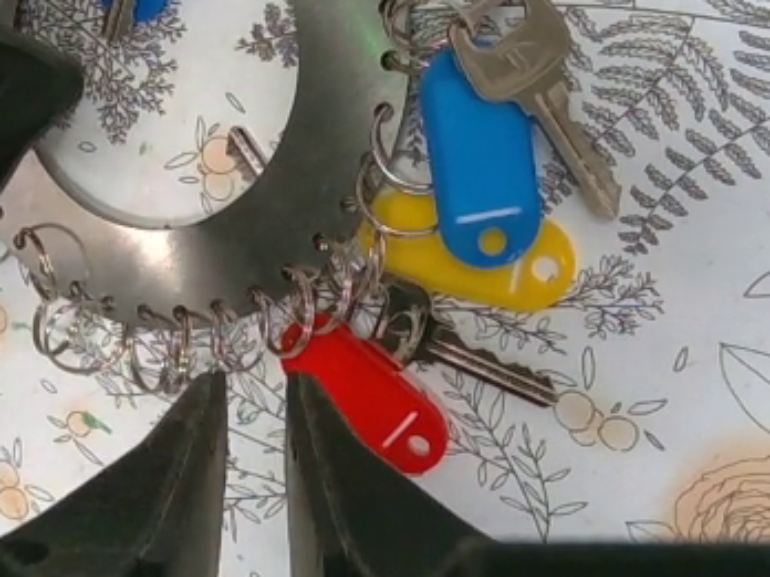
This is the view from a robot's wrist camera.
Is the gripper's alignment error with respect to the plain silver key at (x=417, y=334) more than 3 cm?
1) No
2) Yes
2
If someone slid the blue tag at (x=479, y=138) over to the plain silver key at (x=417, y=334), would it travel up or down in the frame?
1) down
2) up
1
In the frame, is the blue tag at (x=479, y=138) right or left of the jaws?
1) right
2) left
1
